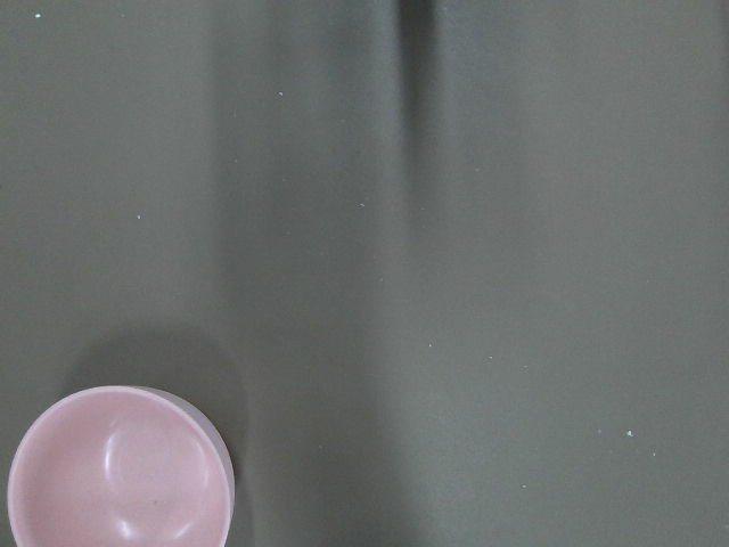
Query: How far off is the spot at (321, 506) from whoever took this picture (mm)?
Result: 348
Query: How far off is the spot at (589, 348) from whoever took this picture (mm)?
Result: 333
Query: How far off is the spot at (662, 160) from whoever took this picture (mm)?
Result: 328
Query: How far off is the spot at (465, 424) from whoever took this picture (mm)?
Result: 340
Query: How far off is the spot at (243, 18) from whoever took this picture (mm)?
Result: 350
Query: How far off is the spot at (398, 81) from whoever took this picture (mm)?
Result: 342
